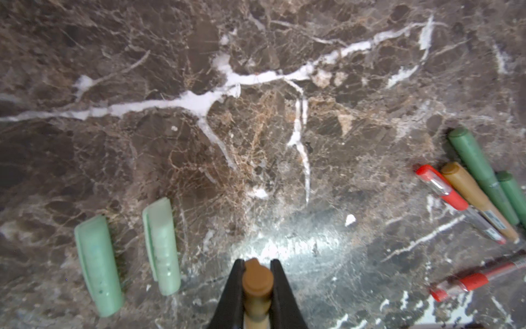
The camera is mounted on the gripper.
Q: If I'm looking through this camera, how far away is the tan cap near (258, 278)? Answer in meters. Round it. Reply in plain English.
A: Seen from the camera, the tan cap near (258, 278) lies at a depth of 0.07 meters.
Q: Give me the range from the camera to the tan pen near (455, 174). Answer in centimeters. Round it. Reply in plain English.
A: The tan pen near (455, 174) is at a depth of 15 centimeters.
